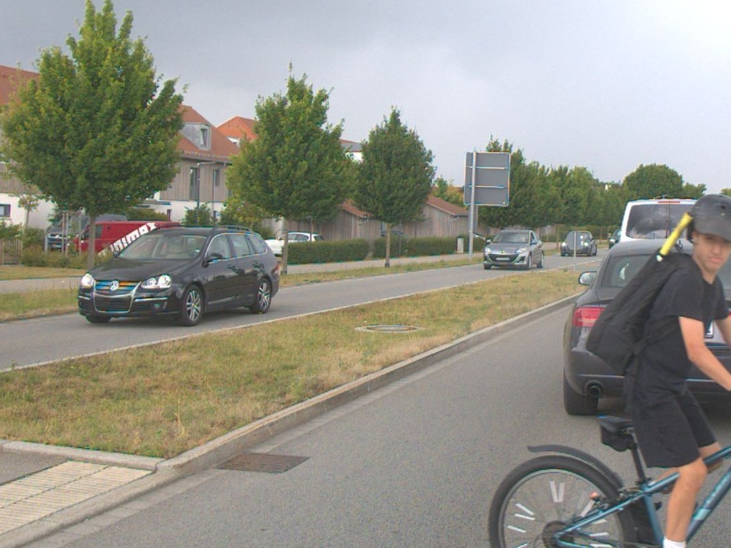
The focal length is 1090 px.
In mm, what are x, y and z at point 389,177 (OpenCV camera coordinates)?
(1099, -4188, 49362)

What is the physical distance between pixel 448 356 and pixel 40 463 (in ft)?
20.8

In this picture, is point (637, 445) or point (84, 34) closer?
point (637, 445)

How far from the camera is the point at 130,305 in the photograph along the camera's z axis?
16340mm

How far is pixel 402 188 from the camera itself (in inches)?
1949

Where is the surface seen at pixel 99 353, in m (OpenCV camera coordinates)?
(-3.11, 0.88, 13.06)

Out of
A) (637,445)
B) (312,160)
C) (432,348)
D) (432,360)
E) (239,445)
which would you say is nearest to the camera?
(637,445)

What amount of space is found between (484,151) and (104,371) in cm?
5107

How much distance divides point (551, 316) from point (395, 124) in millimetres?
33166

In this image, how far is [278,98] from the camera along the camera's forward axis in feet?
129

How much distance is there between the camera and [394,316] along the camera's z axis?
17.6 m

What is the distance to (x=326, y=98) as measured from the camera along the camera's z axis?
39.4 m

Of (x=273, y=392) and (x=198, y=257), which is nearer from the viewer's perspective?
(x=273, y=392)

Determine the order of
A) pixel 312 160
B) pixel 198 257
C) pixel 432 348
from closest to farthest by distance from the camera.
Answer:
pixel 432 348 → pixel 198 257 → pixel 312 160

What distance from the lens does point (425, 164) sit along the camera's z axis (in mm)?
50119

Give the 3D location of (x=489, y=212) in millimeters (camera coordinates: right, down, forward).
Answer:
(8215, -3845, 71546)

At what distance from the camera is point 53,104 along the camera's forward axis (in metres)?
26.7

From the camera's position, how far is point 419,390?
33.3ft

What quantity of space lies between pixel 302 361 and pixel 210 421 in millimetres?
3249

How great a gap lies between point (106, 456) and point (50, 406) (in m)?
1.88

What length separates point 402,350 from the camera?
40.1ft

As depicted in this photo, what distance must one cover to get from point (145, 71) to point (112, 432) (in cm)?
2093

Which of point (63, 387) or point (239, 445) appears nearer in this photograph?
point (239, 445)
